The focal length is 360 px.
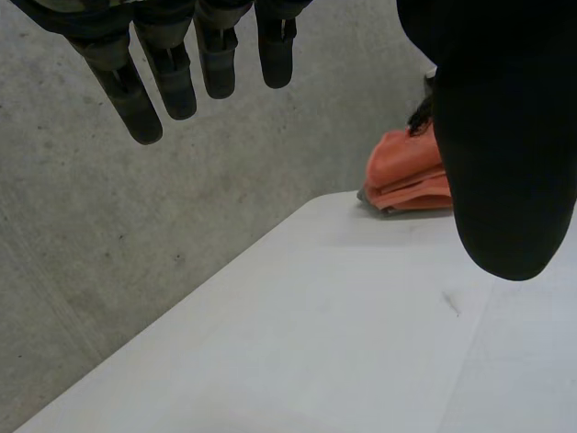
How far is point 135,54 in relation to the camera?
0.682m

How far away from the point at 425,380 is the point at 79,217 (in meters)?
0.566

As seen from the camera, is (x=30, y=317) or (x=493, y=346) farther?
(x=30, y=317)

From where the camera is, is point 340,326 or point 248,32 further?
point 248,32

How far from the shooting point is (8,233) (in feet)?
1.733

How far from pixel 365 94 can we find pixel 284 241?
727 millimetres

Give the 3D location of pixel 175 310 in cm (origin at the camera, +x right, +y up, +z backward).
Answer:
(-21.3, -17.8, -68.0)

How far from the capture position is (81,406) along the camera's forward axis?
501 mm

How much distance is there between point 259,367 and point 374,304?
15.8 centimetres

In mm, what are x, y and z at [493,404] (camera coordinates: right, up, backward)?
(159, -145, -275)

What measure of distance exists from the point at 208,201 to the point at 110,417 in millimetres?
440

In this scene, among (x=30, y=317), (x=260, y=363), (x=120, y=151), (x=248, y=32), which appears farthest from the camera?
(x=248, y=32)

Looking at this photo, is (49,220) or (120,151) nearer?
(49,220)

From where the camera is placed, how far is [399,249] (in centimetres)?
54.8

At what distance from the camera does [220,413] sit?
0.378m

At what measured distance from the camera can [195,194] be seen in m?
0.757

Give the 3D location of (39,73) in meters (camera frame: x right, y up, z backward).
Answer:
(-0.395, 0.228, -0.572)

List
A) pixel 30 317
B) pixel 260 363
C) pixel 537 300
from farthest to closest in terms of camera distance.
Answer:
pixel 30 317, pixel 260 363, pixel 537 300

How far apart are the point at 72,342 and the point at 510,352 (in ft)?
2.005

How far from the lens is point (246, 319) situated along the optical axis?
0.538m

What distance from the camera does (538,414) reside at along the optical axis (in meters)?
0.257

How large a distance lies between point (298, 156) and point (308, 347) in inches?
25.75

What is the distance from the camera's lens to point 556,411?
25.4 centimetres
